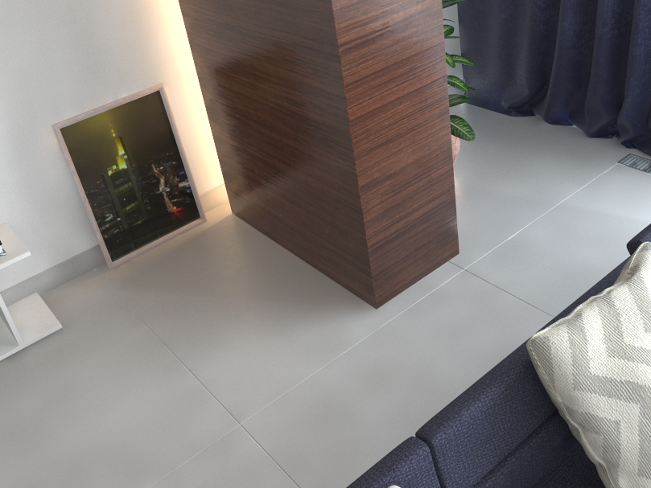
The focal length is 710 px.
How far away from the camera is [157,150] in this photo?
315 centimetres

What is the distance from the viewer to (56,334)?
2865mm

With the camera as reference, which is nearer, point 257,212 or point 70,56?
point 70,56

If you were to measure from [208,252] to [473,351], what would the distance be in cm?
130

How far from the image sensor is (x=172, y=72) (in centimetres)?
307

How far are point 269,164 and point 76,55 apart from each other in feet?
2.91

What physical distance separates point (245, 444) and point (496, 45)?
253 cm

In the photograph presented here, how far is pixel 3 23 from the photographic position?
258 centimetres

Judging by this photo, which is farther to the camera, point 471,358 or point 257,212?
point 257,212

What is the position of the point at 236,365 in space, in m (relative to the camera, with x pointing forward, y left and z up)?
(2.57, 0.31, -0.43)

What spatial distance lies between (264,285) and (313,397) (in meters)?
0.66

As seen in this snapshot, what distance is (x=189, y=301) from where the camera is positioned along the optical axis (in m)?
2.91

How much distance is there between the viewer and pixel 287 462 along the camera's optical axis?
220cm

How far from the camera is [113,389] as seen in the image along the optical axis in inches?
101

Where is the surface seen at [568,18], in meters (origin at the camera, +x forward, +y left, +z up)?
(3.27, -1.15, 1.07)

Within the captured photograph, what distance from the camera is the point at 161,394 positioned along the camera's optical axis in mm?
2512

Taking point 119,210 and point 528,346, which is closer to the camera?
point 528,346

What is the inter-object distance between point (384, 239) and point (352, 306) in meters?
0.32

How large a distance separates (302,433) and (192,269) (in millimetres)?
1066

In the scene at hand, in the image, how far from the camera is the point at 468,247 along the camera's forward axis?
2.93 meters

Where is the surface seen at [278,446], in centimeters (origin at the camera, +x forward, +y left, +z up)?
(225, 14, -62)

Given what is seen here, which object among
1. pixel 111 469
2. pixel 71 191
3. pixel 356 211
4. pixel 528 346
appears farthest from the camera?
pixel 71 191

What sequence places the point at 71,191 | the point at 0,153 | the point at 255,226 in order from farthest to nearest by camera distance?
the point at 255,226, the point at 71,191, the point at 0,153
